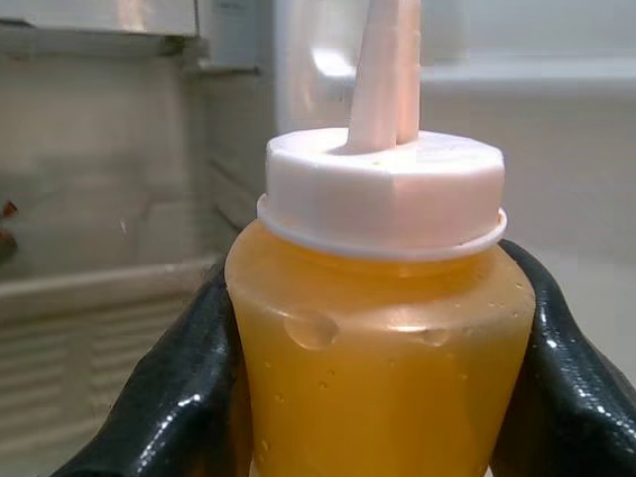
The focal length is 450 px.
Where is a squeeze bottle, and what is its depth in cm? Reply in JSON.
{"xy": [385, 308], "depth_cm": 5.6}
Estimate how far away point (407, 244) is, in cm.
5.7
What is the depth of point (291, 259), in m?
0.063
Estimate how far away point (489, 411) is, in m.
0.064
